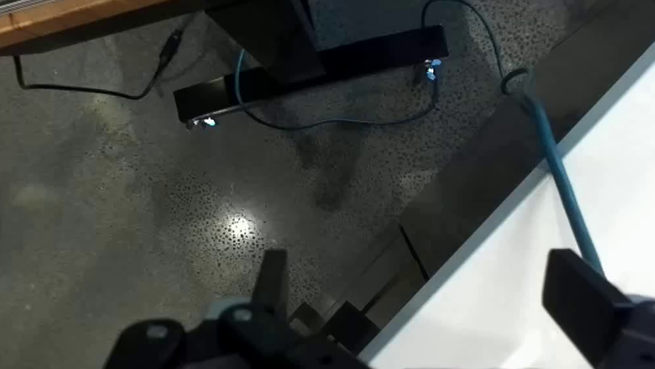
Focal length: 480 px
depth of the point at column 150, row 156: 123.3 cm
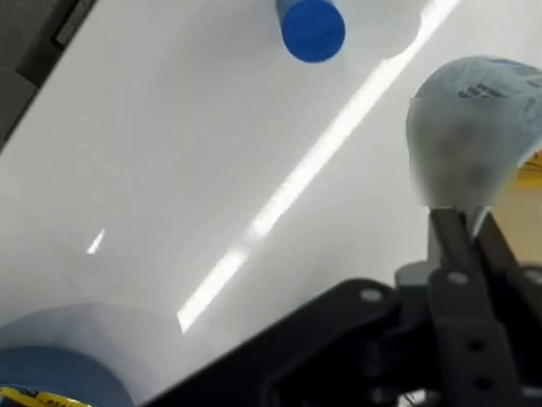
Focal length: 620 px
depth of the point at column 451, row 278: 12.4 cm
